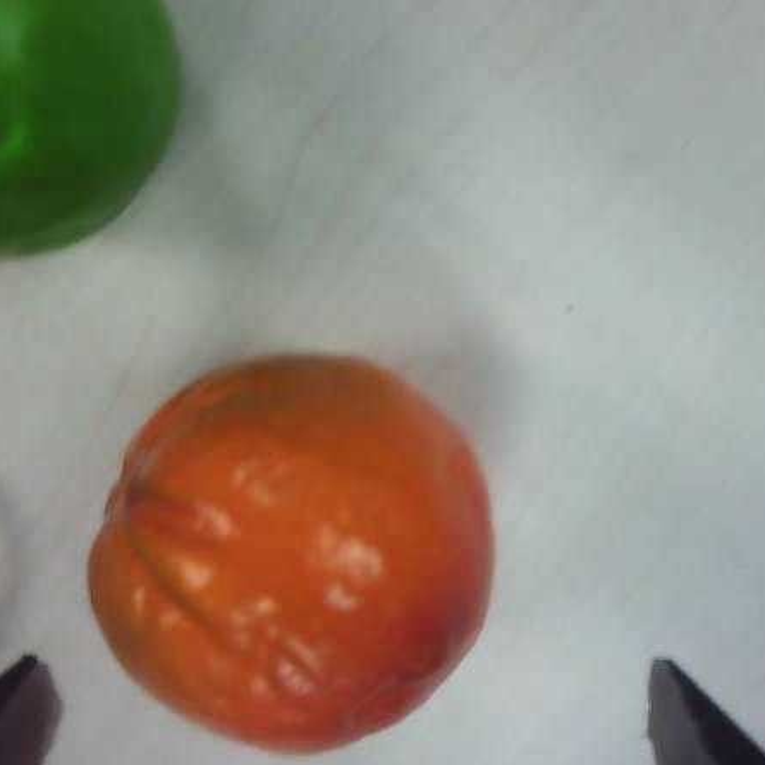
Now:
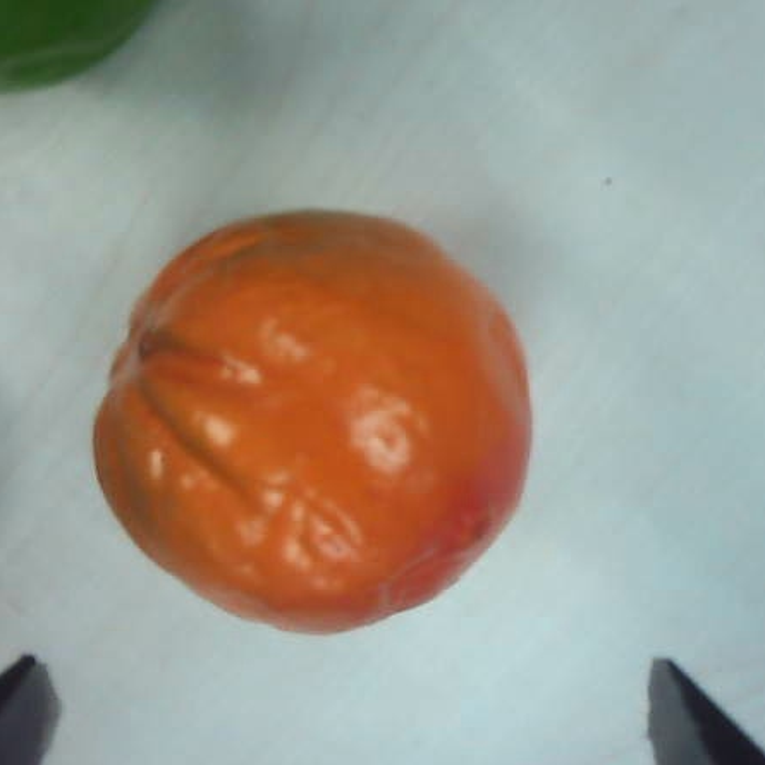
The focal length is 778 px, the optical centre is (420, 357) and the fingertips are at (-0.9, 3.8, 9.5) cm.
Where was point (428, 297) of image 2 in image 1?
[386, 441]
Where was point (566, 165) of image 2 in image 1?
[530, 295]
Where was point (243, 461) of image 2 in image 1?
[214, 603]
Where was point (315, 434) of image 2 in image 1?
[279, 576]
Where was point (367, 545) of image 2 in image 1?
[328, 680]
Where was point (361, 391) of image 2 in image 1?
[322, 534]
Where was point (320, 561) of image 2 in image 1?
[285, 695]
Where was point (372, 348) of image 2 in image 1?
[332, 494]
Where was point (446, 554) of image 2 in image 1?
[405, 683]
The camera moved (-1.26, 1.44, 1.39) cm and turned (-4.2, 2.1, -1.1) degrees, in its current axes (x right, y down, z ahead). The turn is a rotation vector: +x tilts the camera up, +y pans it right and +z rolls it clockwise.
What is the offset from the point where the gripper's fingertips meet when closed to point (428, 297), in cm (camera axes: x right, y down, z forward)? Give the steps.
In image 1: (386, 441)
Lens distortion: small
Without the rotation = (386, 441) rotated by (4.2, -2.1, 1.1) degrees = (357, 383)
Parallax in y = 383 - 297 = 86 px
Pixels from centre = 383 - 357 = 26 px
Depth = (focal length * move down - pixels from centre * move ahead) / parallax = (778 * 1.44 - 26 * 1.39) / 86 = (1120.32 - 36.14) / 86 = 1084.18 / 86 = 12.6 cm
Right of the camera = (x - centre x) * depth / focal length = (428 - 420) * 12.6 / 778 = 0.1 cm
Down from the camera = (y - centre y) * depth / focal length = (297 - 357) * 12.6 / 778 = -1.0 cm
Offset = (right, down, depth) - fingertips = (0.1, -1.0, 12.6) - (-0.9, 3.8, 9.5) = (1.0, -4.8, 3.1) cm
Between the fingers? no
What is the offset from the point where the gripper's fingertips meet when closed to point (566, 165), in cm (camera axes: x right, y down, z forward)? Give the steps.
In image 1: (530, 295)
Lens distortion: small
Without the rotation = (530, 295) rotated by (4.2, -2.1, 1.1) degrees = (504, 239)
Parallax in y = 239 - 165 = 74 px
Pixels from centre = 239 - 357 = -118 px
Depth = (focal length * move down - pixels from centre * move ahead) / parallax = (778 * 1.44 - (-118) * 1.39) / 74 = (1120.32 - (-164.02)) / 74 = 1284.34 / 74 = 17.4 cm
Right of the camera = (x - centre x) * depth / focal length = (566 - 420) * 17.4 / 778 = 3.3 cm
Down from the camera = (y - centre y) * depth / focal length = (165 - 357) * 17.4 / 778 = -4.3 cm
Offset = (right, down, depth) - fingertips = (3.3, -4.3, 17.4) - (-0.9, 3.8, 9.5) = (4.2, -8.1, 7.9) cm
Between the fingers? no
